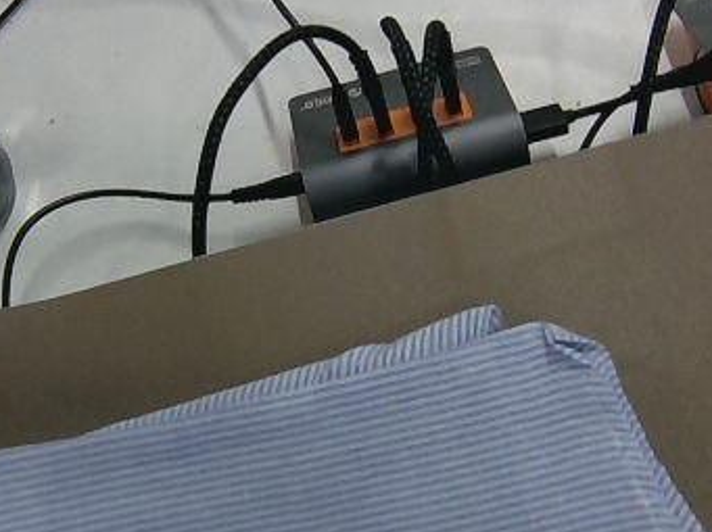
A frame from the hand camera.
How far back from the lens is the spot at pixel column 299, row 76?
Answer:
Around 46.1 centimeters.
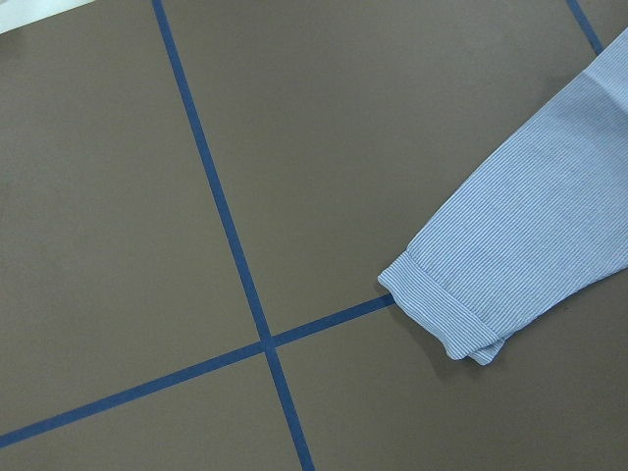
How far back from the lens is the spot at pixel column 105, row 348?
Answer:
Around 40.9 centimeters.
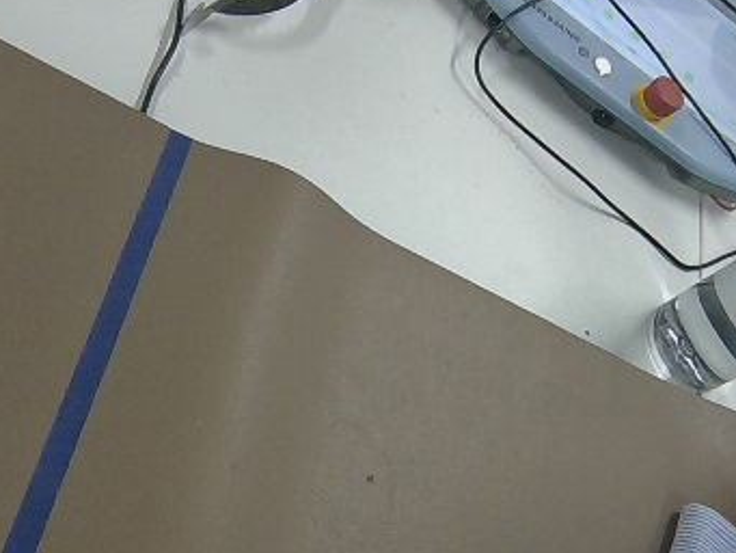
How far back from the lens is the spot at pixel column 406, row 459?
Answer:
Around 42.2 centimeters.
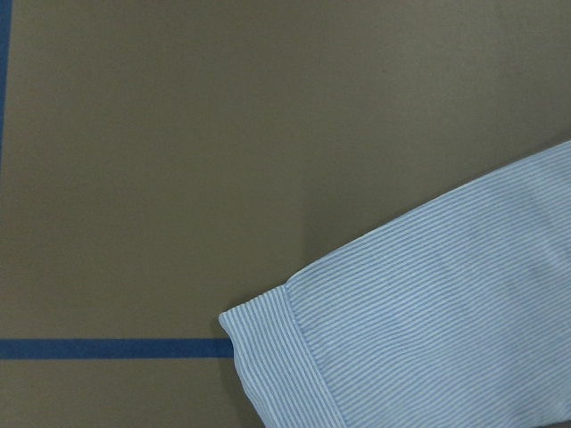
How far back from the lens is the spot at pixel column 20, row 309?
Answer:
Around 20.4 centimeters.
